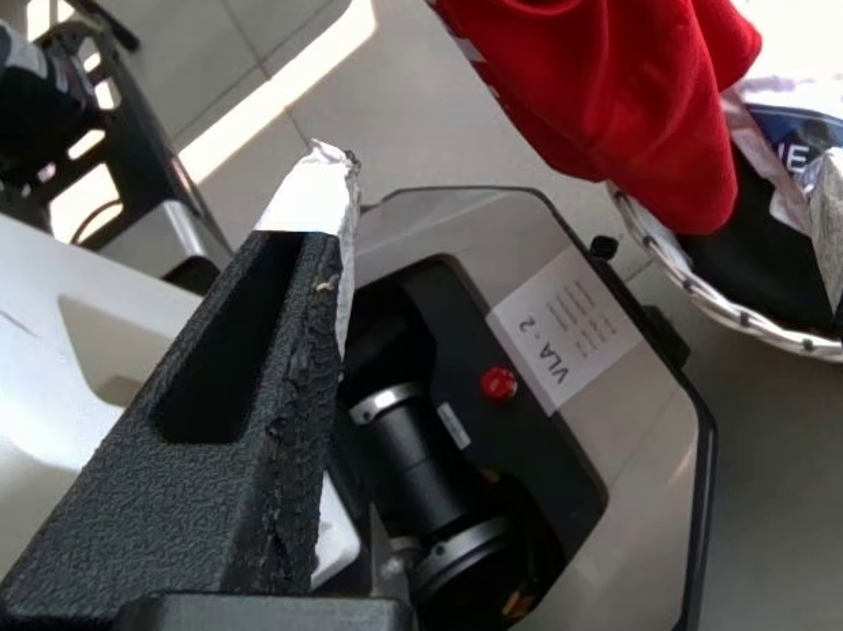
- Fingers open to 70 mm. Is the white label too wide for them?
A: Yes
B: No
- A
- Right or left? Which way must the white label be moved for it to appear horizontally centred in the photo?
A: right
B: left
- B
